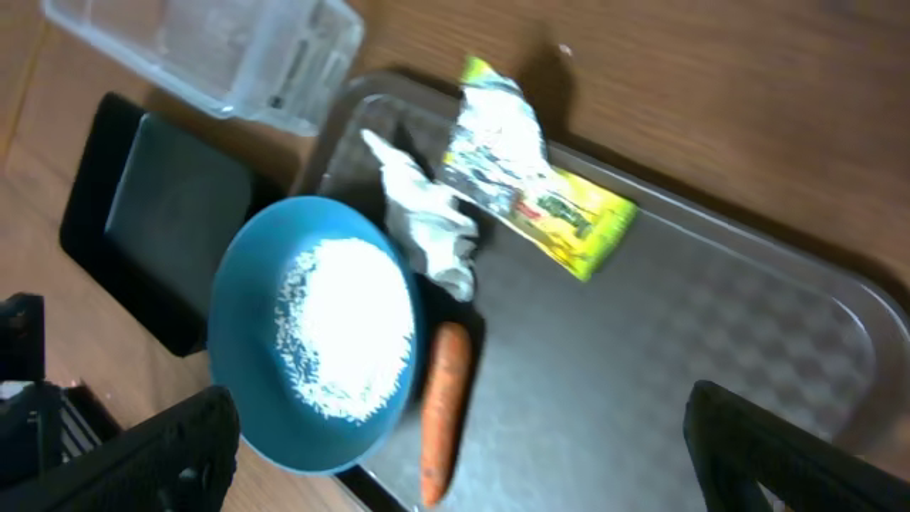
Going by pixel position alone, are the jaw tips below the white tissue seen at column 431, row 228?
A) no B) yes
B
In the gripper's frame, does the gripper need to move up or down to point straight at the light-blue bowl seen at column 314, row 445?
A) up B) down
B
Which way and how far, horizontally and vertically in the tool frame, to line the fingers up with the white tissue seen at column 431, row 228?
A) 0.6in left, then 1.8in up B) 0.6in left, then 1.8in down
B
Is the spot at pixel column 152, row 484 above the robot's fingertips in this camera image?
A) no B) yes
A
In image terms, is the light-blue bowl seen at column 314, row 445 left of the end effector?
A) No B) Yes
B
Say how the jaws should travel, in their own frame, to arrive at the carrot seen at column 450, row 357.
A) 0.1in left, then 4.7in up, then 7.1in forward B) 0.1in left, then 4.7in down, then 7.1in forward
B
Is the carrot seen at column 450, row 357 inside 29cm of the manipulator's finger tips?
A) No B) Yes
B
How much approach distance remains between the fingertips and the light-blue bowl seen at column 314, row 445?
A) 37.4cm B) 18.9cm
B
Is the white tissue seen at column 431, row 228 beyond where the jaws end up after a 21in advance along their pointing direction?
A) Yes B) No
B
